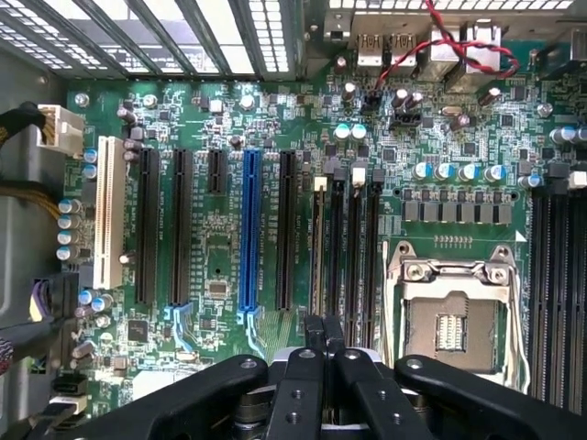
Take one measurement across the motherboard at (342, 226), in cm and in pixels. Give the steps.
Real span ≈ 26.9 cm
Edge pixels: (62, 244), (531, 215)
Apparent span = √((531 − 62)² + (244 − 215)²) = 470 px
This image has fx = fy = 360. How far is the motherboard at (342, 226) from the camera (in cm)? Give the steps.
Distance from the camera = focal length × real span ÷ apparent span = 360 × 26.9 ÷ 470 = 20.6 cm
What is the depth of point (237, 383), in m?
0.096
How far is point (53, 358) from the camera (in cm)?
19.4
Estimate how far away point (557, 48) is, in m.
0.192
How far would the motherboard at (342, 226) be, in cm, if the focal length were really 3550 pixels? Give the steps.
Distance from the camera = focal length × real span ÷ apparent span = 3550 × 26.9 ÷ 470 = 203.2 cm
